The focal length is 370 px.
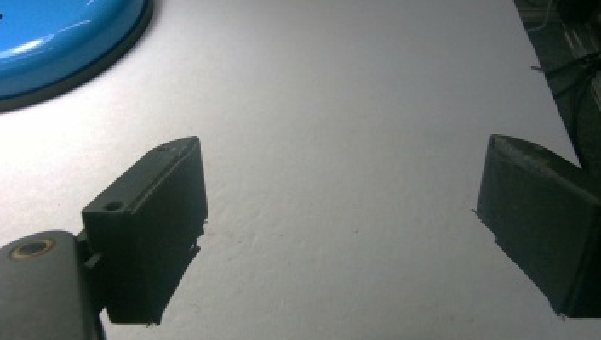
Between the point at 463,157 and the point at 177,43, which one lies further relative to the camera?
the point at 177,43

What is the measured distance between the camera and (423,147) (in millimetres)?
154

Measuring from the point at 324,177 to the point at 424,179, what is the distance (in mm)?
40

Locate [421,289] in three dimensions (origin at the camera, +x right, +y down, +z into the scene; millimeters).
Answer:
(40, 40, 122)

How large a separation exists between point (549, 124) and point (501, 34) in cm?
6.3

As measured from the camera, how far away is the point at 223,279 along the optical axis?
13.2 cm

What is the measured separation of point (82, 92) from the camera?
198mm

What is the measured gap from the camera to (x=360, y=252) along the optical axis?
0.132 meters

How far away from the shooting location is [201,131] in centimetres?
17.2

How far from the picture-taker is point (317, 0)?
0.731 feet

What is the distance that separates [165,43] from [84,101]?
0.055 m

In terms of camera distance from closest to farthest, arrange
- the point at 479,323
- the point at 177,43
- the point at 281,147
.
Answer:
the point at 479,323
the point at 281,147
the point at 177,43

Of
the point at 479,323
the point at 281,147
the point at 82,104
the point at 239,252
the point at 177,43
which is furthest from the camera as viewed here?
the point at 177,43

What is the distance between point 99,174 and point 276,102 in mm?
84

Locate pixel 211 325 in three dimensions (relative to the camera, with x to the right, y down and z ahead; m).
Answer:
(-0.029, 0.051, 0.123)

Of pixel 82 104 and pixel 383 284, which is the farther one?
pixel 82 104

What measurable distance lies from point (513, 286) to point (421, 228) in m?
0.034

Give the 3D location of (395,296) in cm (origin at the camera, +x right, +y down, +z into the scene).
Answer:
(3.2, 4.2, 12.2)

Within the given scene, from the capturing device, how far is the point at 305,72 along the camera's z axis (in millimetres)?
187

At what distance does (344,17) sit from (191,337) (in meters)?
0.178

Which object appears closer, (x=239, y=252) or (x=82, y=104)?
(x=239, y=252)

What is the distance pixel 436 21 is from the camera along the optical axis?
200 mm

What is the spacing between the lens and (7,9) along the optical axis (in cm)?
20.6
